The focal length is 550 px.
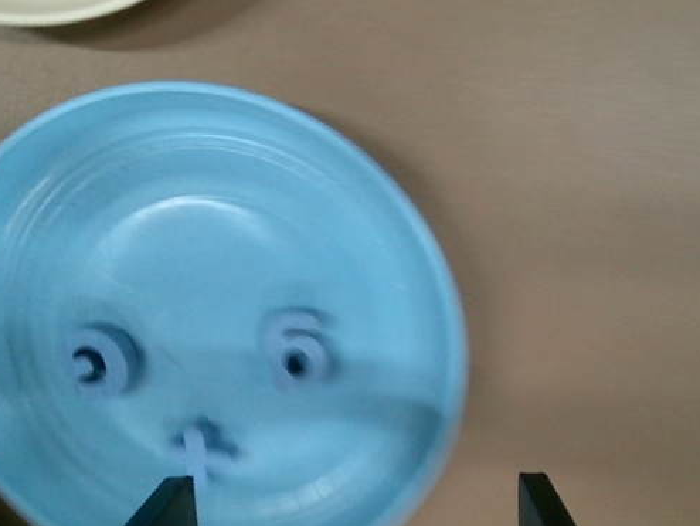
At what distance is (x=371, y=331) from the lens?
0.707 feet

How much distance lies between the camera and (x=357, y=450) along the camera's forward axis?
8.83 inches

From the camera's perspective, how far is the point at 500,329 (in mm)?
218

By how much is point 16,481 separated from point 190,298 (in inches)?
4.03

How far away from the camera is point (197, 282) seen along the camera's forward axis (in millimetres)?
220

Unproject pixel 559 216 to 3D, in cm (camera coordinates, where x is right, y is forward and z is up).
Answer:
(8.1, 20.7, 1.8)

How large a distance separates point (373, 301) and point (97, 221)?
0.110 metres

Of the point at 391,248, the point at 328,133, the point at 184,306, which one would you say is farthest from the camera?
the point at 184,306

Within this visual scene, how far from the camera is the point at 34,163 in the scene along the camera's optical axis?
20.2 cm

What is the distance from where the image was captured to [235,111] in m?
0.190

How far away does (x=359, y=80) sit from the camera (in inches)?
8.04

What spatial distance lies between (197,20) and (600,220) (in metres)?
0.167

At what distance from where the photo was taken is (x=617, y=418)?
8.72 inches

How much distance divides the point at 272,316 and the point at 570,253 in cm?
12.0

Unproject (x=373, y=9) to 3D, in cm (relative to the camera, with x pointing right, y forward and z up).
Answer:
(0.9, 19.9, 9.1)

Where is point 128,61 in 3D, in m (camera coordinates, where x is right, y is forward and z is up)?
(-0.081, 0.211, 0.074)

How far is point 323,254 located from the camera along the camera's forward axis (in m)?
0.212

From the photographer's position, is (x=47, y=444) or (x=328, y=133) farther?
(x=47, y=444)

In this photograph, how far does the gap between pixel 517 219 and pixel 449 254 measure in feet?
0.097

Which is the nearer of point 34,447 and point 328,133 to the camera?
point 328,133

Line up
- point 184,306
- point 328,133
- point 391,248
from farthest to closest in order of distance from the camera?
point 184,306 → point 391,248 → point 328,133

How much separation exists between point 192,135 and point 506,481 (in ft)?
0.626
